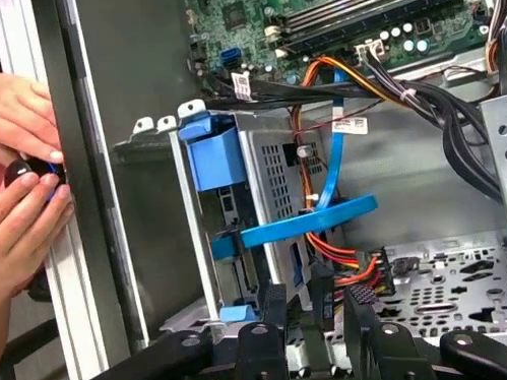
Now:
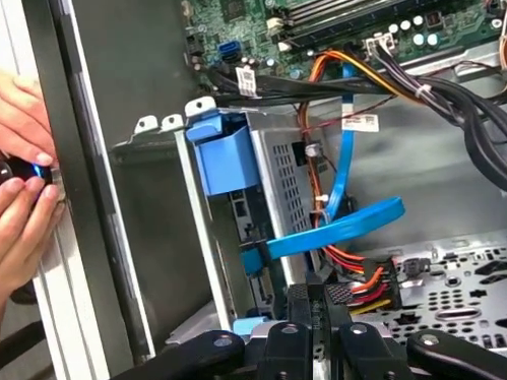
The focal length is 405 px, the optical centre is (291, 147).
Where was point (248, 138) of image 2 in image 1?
[236, 138]
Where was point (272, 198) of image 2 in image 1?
[258, 194]
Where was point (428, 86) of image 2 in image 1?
[412, 90]
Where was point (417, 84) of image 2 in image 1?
[402, 89]
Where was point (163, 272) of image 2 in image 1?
[160, 265]
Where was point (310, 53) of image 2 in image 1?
[305, 59]
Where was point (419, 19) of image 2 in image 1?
[408, 26]
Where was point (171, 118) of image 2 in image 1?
[165, 119]
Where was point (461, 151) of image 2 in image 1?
hidden
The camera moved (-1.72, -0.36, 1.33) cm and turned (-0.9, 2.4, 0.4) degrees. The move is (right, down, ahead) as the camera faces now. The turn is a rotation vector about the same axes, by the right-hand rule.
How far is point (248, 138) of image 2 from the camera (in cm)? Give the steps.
Same point in image 1: (236, 138)
Lens distortion: small
Corrected for the turn = (236, 138) rotated by (0.9, -2.4, -0.4) degrees = (218, 132)
Disparity in x = 218 - 248 = -30 px
Pixels from centre = 218 - 291 = -73 px
Depth = (focal length × move right - pixels from centre × move ahead) / disparity = (405 × (-1.72) - (-73) × 1.33) / (-30) = (-696.6 - (-97.09)) / (-30) = -599.51 / (-30) = 20.0 cm
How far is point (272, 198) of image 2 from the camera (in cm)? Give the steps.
Same point in image 1: (258, 194)
Lens distortion: small
Corrected for the turn = (258, 194) rotated by (0.9, -2.4, -0.4) degrees = (241, 188)
Disparity in x = 241 - 272 = -31 px
Pixels from centre = 241 - 291 = -50 px
Depth = (focal length × move right - pixels from centre × move ahead) / disparity = (405 × (-1.72) - (-50) × 1.33) / (-31) = (-696.6 - (-66.5)) / (-31) = -630.1 / (-31) = 20.3 cm
